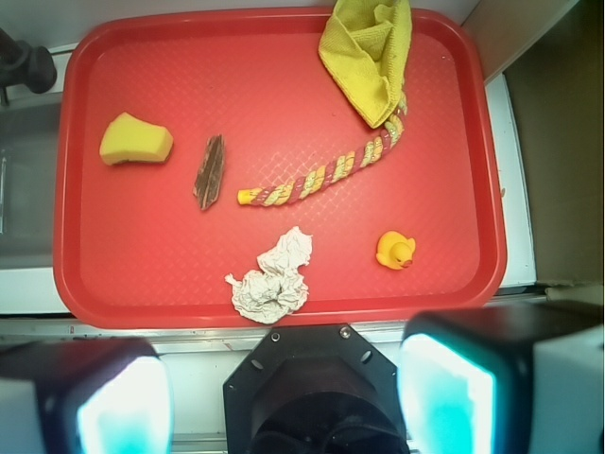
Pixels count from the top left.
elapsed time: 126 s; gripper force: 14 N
- Using depth, how far is the point at pixel <271, 280> from the spot at pixel <226, 120>? A rough figure will do. Reply in plain English.
- Straight line: 161 mm.
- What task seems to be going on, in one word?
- Sorting
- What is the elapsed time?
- The elapsed time is 126 s.
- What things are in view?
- A red tray holds a yellow block, a brown wood-like piece, a striped rope, a yellow cloth, a crumpled white item and a rubber duck.
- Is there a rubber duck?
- Yes, a small yellow one.
- How far from the camera would you say the point at pixel <271, 280> is? A rough figure will do. Reply in plain English.
- I'd estimate 268 mm.
- From the camera, how far is the spot at pixel <361, 352>? A rough figure will do. Reply in plain English.
- I'd estimate 263 mm.
